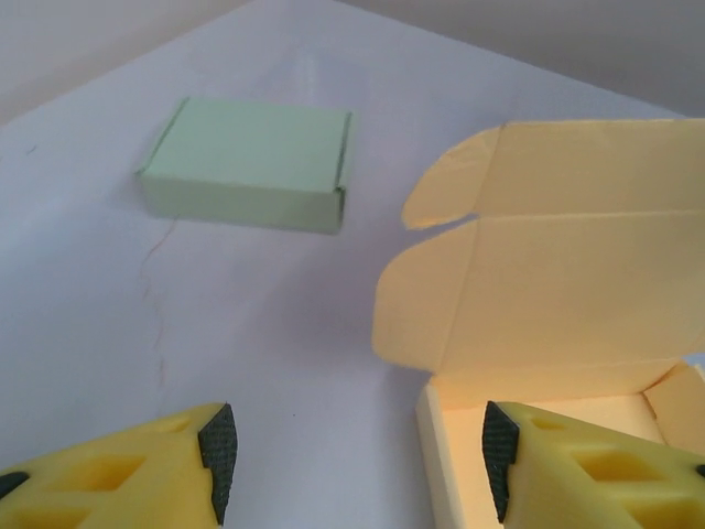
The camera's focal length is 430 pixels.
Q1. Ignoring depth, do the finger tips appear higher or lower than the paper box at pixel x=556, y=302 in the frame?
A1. In the frame, the finger tips appear lower than the paper box at pixel x=556, y=302.

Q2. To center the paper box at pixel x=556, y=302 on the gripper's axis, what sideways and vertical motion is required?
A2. It's 9.0 centimeters to the right and 2.8 centimeters down in the gripper's frame.

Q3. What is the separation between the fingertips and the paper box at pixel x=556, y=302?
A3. Close to 13.7 centimeters.

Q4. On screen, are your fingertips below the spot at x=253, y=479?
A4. No.

